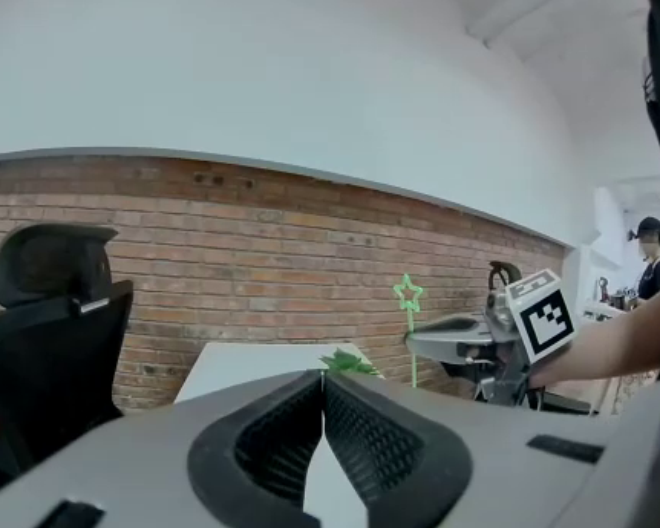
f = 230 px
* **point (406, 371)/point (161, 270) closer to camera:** Point (161, 270).
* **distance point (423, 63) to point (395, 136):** 55.0 cm.
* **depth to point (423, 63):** 92.7 cm.
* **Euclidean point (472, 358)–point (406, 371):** 107.8 cm.
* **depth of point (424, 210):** 112.8 cm.
